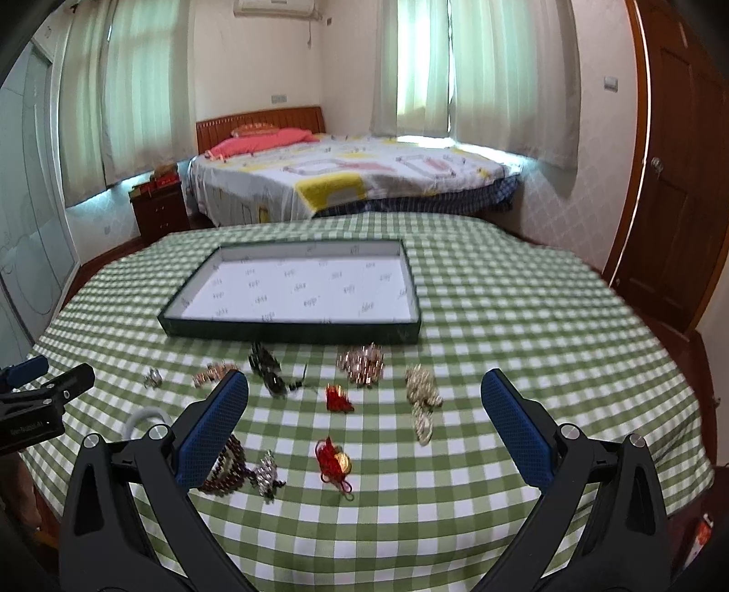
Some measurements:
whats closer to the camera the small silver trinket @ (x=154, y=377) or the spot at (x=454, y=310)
small silver trinket @ (x=154, y=377)

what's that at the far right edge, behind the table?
a brown wooden door

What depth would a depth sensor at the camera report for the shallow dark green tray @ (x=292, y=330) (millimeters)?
294

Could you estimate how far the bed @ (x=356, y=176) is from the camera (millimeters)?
784

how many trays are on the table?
one

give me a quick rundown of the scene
A gripper is over a table with a green and white checkered cloth, in a bedroom. Small jewelry-like trinkets are scattered on the cloth in front of an empty, shallow tray. Behind the table there's a bed, curtained windows and a wooden door.

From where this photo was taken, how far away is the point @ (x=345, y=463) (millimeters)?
191

